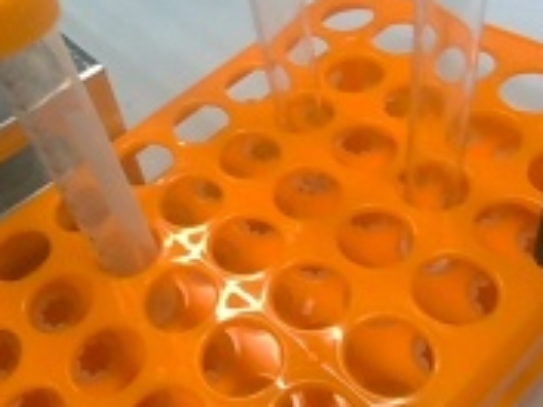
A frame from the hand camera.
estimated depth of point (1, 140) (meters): 0.18
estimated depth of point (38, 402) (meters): 0.16
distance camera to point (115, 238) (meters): 0.16
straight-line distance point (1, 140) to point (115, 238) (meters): 0.05
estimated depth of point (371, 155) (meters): 0.20
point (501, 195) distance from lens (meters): 0.18
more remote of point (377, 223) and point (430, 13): point (377, 223)
